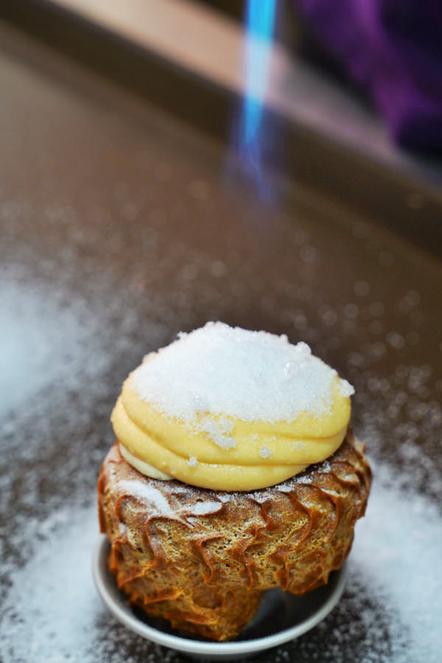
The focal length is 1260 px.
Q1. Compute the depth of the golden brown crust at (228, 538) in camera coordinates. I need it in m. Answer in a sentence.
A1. The golden brown crust at (228, 538) appears at a camera distance of 0.333m.

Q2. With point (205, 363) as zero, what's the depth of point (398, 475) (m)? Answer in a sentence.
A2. The depth of point (398, 475) exceeds that of point (205, 363) by 0.089m.

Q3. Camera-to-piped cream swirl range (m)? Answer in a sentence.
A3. The camera is separated from the piped cream swirl by 0.337m.

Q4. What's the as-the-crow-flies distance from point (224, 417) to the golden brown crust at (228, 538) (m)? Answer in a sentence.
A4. Taking depth into account, point (224, 417) and the golden brown crust at (228, 538) are 0.032m apart.

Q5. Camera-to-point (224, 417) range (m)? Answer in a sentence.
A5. Along the camera's viewing axis, point (224, 417) is 0.336m out.

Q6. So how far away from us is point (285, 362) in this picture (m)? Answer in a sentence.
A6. From the look of it, point (285, 362) is 0.350m from the camera.

